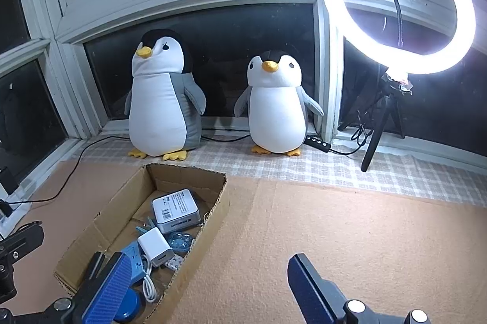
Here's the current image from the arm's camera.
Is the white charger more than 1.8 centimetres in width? Yes
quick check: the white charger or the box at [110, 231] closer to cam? The white charger
